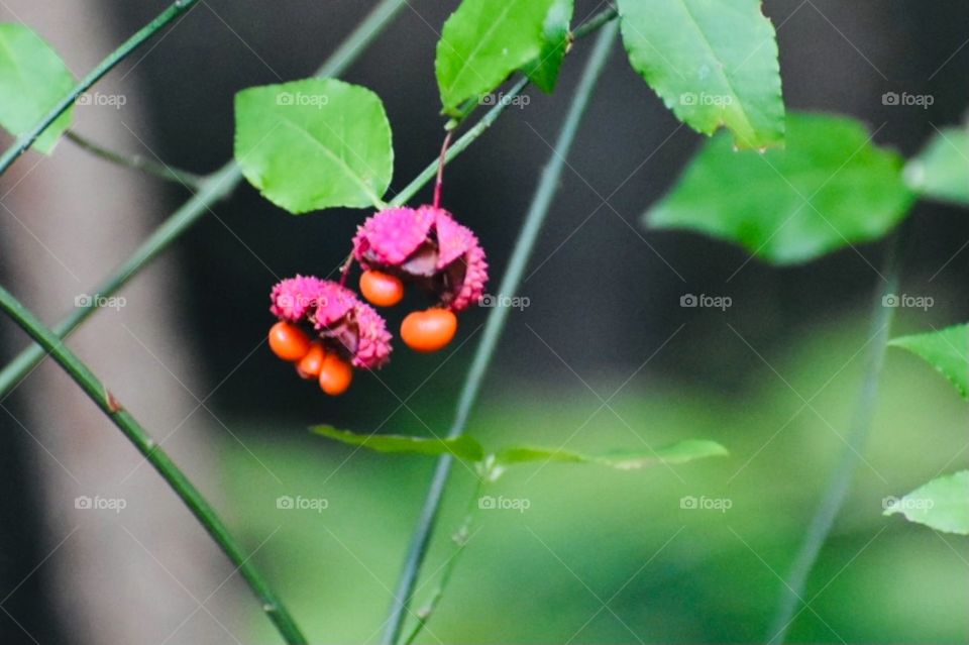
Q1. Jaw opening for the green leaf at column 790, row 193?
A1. 2.7 cm.

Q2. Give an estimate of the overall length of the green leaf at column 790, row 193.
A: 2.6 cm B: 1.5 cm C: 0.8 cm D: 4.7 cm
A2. D: 4.7 cm

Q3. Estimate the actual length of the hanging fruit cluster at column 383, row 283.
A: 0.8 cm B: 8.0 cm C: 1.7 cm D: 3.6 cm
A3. D: 3.6 cm

